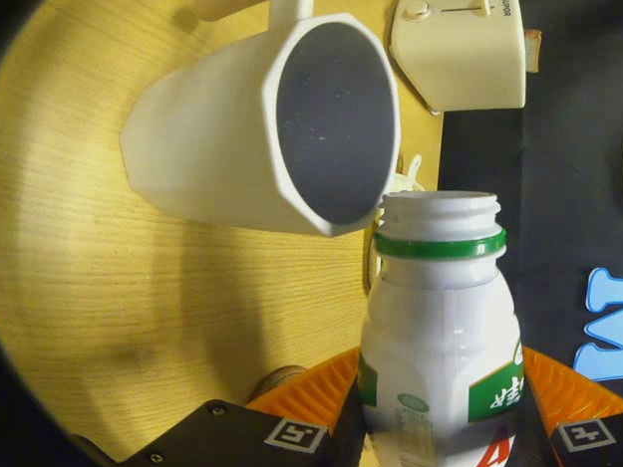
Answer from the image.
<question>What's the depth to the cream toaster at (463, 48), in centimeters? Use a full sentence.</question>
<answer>The estimated depth of the cream toaster at (463, 48) from the camera is 31.3cm.</answer>
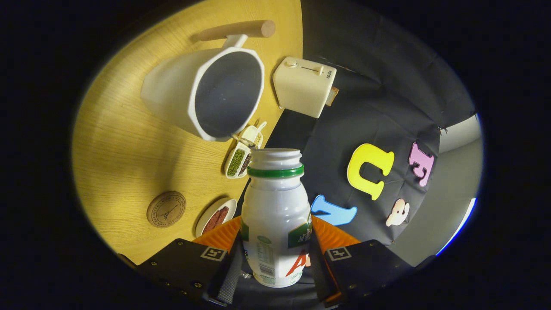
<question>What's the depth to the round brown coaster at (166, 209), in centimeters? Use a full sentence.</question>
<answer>The estimated depth of the round brown coaster at (166, 209) from the camera is 20.0cm.</answer>
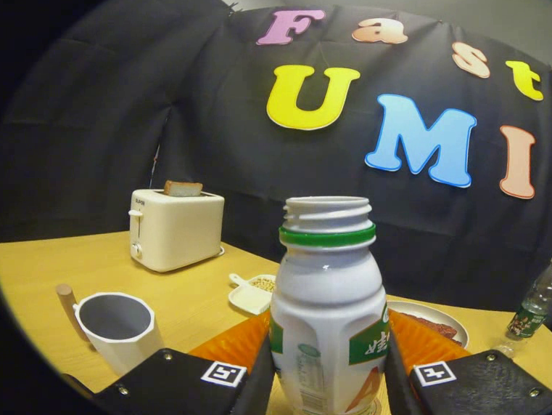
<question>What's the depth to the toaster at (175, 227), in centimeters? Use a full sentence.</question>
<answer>The estimated depth of the toaster at (175, 227) from the camera is 49.3cm.</answer>
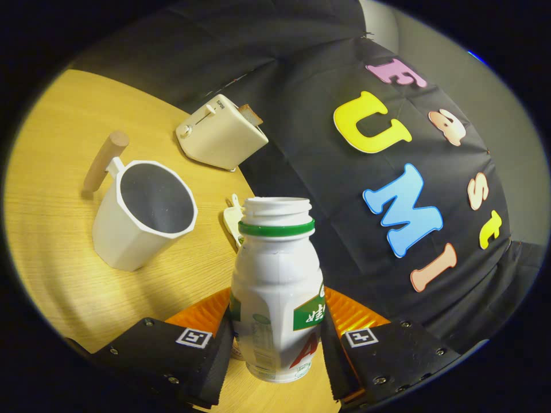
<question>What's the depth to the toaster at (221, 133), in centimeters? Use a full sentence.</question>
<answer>The estimated depth of the toaster at (221, 133) from the camera is 42.1cm.</answer>
